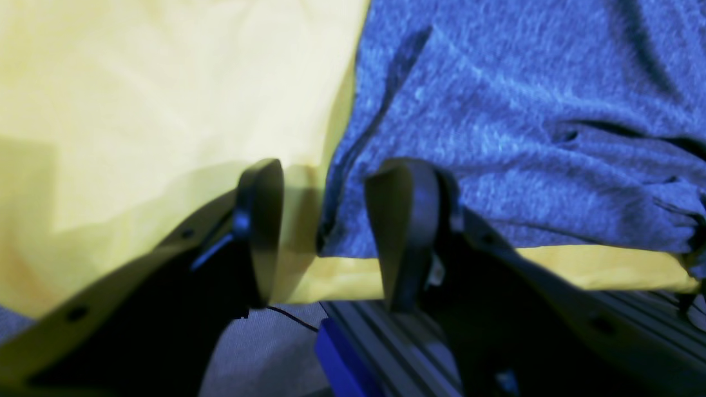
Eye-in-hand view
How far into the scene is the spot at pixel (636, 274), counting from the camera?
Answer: ~27.2 centimetres
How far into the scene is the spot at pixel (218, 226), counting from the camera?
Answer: ~8.5 centimetres
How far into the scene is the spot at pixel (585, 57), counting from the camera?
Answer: ~20.1 centimetres
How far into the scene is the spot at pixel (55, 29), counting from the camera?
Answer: ~10.7 centimetres
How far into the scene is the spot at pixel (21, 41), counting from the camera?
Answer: ~10.5 centimetres
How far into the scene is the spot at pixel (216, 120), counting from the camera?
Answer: ~13.3 centimetres
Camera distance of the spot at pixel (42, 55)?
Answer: ~10.8 centimetres
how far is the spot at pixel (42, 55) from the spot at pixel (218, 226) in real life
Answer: ~8.7 centimetres
